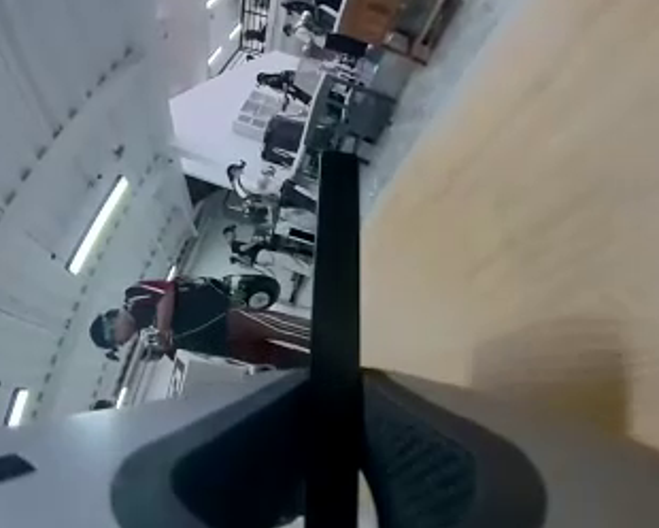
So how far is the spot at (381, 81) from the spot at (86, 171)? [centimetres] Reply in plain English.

Going straight from the spot at (381, 81) to the spot at (86, 171) covers 325.8 centimetres.

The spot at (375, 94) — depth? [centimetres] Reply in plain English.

The distance between the lens and the spot at (375, 94) is 292.0 centimetres.

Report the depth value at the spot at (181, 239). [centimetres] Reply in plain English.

The z-distance from the camera to the spot at (181, 239) is 471.9 centimetres.

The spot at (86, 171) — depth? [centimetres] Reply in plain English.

From where the picture was taken, the spot at (86, 171) is about 286.4 centimetres away.

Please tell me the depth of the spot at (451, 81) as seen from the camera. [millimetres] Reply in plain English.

From the lens, the spot at (451, 81) is about 1795 millimetres away.

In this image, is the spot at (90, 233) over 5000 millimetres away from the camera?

No

